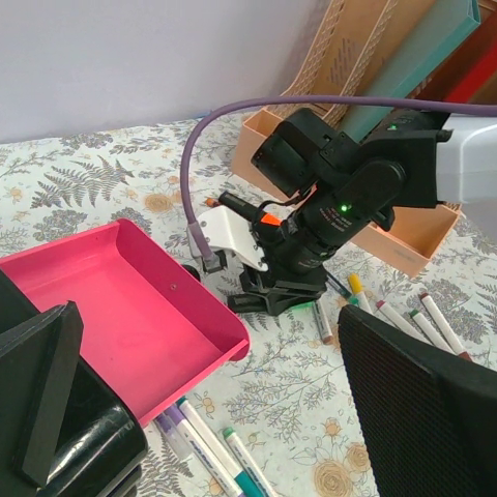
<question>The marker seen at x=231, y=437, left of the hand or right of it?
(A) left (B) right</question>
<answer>B</answer>
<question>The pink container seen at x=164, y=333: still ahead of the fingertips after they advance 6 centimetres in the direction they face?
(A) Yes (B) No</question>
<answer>A</answer>
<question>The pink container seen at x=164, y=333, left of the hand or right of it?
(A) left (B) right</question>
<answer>A</answer>
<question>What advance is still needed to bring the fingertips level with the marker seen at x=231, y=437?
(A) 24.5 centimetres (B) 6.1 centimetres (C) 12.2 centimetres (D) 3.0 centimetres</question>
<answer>B</answer>
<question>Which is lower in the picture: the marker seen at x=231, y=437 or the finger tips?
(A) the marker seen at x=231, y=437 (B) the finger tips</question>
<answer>A</answer>
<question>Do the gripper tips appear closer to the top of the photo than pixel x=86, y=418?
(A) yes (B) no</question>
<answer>A</answer>
